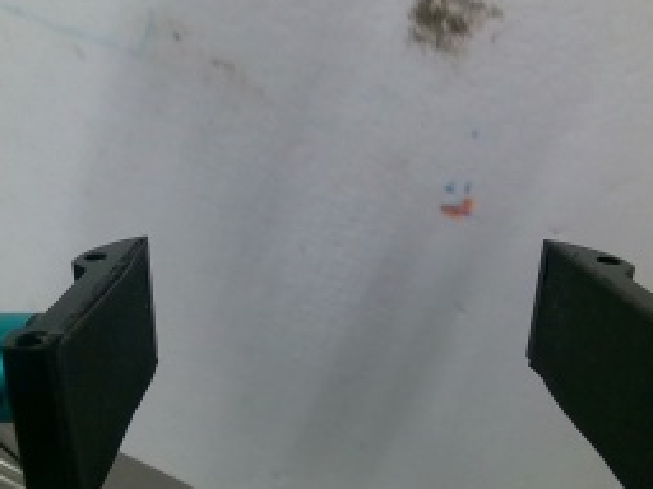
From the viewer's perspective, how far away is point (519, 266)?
6.73 inches

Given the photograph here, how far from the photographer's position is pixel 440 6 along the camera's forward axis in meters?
0.152

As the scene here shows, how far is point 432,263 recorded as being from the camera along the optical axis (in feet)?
0.570

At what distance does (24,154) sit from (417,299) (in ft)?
0.455

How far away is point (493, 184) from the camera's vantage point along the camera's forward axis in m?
0.164

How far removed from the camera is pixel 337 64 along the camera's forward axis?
15.9 centimetres

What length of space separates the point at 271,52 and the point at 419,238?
0.232ft

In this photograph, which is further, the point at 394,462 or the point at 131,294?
the point at 394,462

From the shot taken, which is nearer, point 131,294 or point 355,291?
point 131,294

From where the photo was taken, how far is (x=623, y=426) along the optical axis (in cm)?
8.2

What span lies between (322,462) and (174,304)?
0.260ft

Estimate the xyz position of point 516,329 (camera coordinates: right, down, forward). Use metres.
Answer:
(0.059, 0.027, 0.177)

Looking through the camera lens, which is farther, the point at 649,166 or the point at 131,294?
the point at 649,166

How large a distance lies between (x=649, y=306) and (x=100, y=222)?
0.526 ft

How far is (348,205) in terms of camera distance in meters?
0.171

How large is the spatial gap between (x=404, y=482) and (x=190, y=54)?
16.2 cm

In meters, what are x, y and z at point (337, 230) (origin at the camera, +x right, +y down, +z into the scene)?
(0.003, -0.004, 0.174)

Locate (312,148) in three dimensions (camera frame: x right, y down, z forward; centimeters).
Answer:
(-0.4, -2.9, 16.7)

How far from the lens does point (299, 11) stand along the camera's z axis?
15.6cm

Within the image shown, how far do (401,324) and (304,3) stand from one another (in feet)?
0.334

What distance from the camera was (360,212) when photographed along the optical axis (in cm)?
17.1
